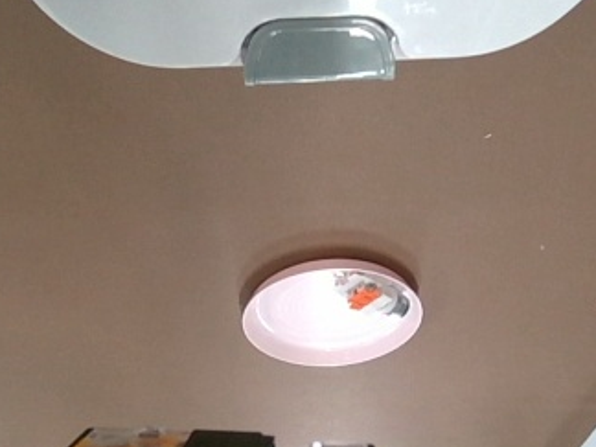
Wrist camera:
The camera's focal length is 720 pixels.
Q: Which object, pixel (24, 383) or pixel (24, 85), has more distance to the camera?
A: pixel (24, 383)
